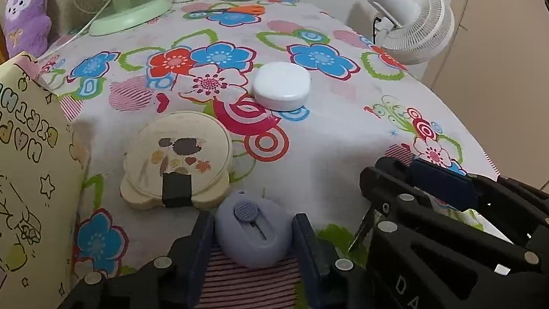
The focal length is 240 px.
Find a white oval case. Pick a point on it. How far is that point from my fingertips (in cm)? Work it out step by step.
Where the fingertips would meet: pixel (250, 219), depth ≈ 13.1 cm
White oval case: pixel (280, 85), depth ≈ 18.0 cm
Ahead = object depth − fingertip depth = 18.0 − 13.1 = 4.9 cm
Right of the fingertips ≈ 2.4 cm
Down from the fingertips ≈ -9.1 cm
Total distance = √(ahead² + right² + down²) = √(4.9² + 2.4² + (-9.1)²) = 10.6 cm
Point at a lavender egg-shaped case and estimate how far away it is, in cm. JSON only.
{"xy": [253, 235], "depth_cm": 11.4}
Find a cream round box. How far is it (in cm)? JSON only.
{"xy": [176, 166], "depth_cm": 14.0}
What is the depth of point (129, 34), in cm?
30.5
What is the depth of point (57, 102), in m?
0.11
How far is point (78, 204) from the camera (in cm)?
12.8
